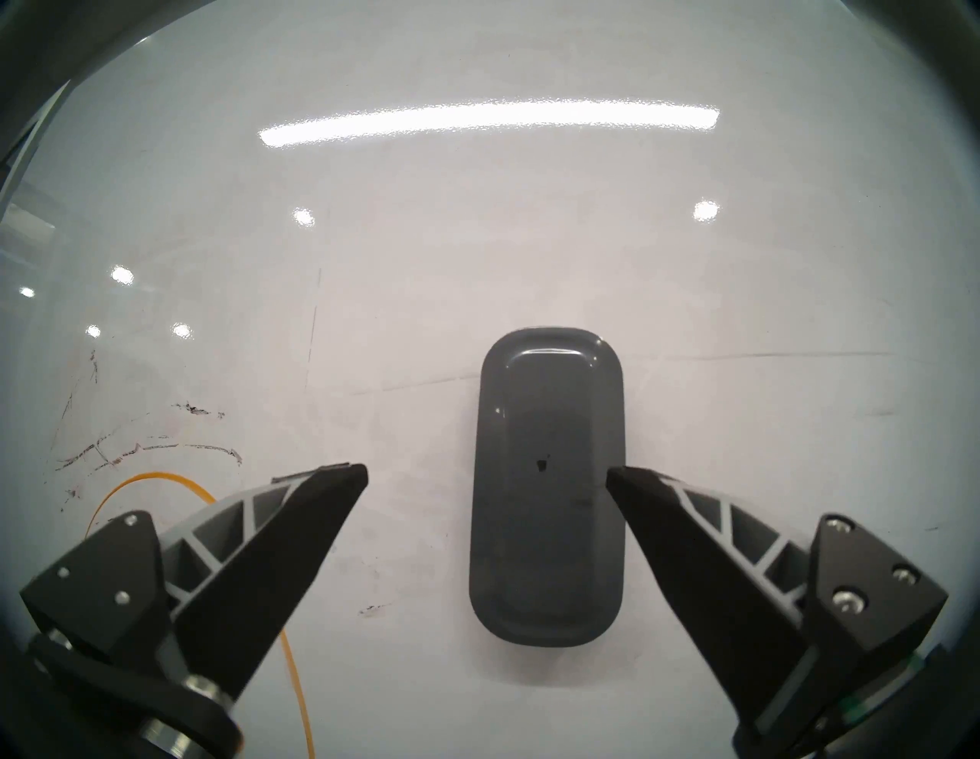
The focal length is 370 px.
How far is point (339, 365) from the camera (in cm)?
19.1
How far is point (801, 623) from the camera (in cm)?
4.5
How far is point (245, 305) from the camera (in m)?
0.207
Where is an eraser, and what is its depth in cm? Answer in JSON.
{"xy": [546, 486], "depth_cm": 14.0}
